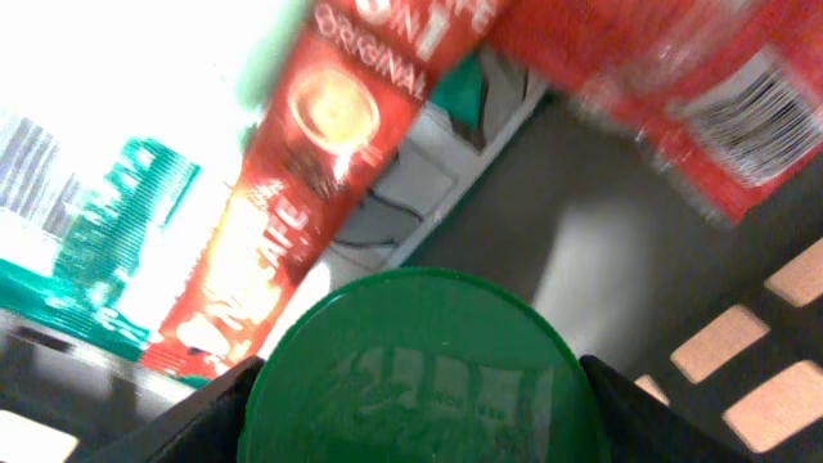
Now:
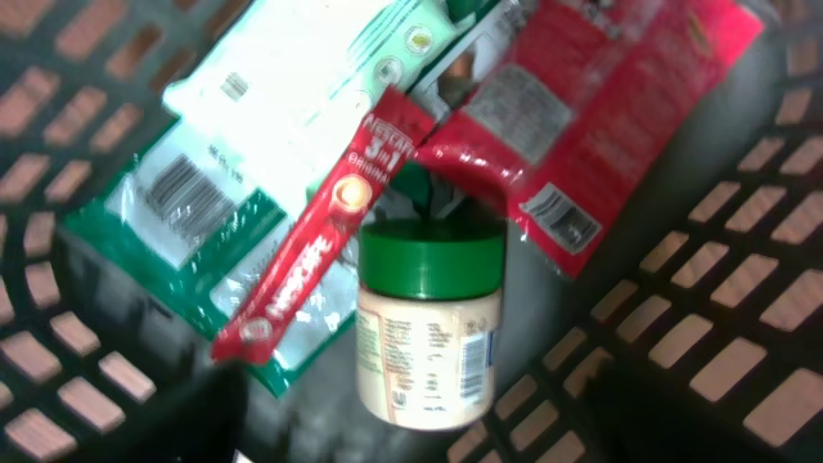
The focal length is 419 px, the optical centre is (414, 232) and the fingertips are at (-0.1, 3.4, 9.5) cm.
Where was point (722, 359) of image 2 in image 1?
out of view
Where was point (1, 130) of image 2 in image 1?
out of view
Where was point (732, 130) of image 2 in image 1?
out of view
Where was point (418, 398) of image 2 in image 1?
out of view
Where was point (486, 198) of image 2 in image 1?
[595, 94]
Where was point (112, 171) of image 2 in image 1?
out of view
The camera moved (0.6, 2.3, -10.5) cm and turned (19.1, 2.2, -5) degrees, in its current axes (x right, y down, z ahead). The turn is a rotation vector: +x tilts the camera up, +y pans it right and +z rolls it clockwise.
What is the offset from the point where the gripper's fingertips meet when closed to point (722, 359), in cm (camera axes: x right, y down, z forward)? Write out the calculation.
Same point in image 1: out of view, so can't triangulate
Depth: about 15.5 cm
Right of the camera: about 11.6 cm
Down from the camera: about 4.8 cm
Offset = (right, down, depth) - fingertips = (11.6, 4.8, 15.5) - (-0.1, 3.4, 9.5) = (11.7, 1.4, 6.0) cm
Would closing now pinch that exact spot? no
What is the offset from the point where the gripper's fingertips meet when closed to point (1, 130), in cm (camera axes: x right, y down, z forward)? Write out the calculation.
Same point in image 1: out of view, so can't triangulate
Depth: about 14.5 cm
Right of the camera = (x - centre x) * depth / focal length = (1 - 414) * 14.5 / 419 = -14.3 cm
Down from the camera = (y - centre y) * depth / focal length = (130 - 232) * 14.5 / 419 = -3.5 cm
Offset = (right, down, depth) - fingertips = (-14.3, -3.5, 14.5) - (-0.1, 3.4, 9.5) = (-14.2, -6.9, 5.0) cm
Would closing now pinch that exact spot? no
